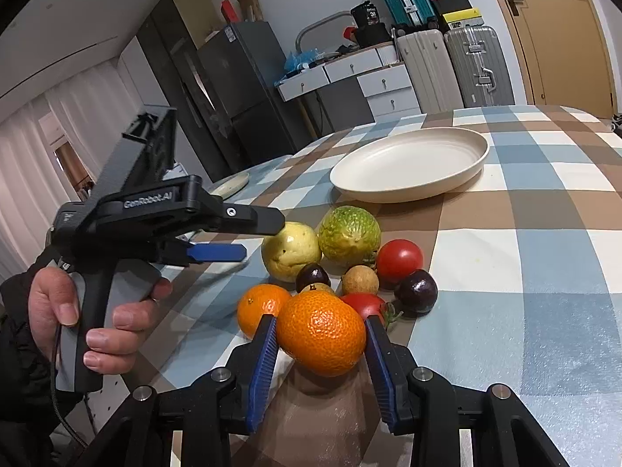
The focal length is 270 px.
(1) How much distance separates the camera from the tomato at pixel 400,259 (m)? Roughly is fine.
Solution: 0.16m
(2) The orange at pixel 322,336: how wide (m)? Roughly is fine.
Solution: 0.04m
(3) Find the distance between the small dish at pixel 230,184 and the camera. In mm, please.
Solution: 1025mm
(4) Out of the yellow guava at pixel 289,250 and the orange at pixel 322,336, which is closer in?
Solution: The orange
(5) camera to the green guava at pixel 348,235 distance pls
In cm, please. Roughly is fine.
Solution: 18cm
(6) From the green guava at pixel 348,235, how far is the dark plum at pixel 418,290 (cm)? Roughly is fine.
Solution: 6cm
